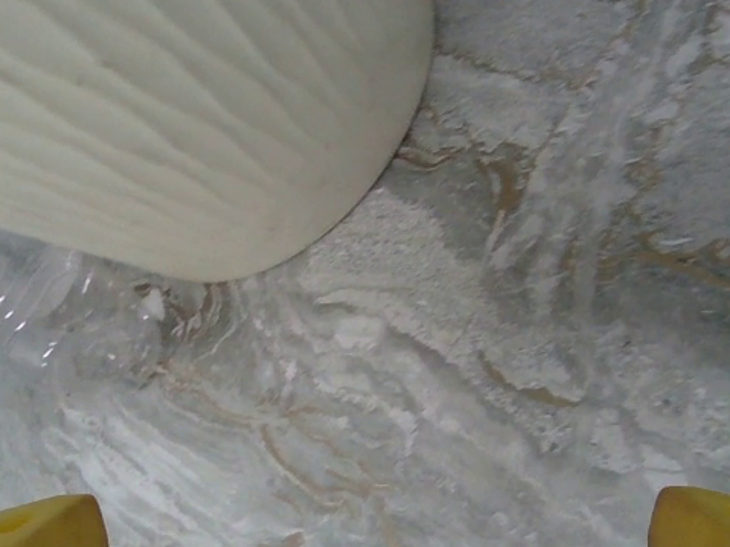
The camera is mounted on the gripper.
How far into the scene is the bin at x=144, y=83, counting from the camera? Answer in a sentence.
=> From where the picture was taken, the bin at x=144, y=83 is about 172mm away.
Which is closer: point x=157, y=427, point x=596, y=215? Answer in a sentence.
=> Of point x=157, y=427 and point x=596, y=215, the shallower in depth is point x=596, y=215.
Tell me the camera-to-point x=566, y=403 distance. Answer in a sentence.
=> Point x=566, y=403 sits 201mm from the camera.
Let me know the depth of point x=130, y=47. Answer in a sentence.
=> From where the picture was taken, point x=130, y=47 is about 163mm away.
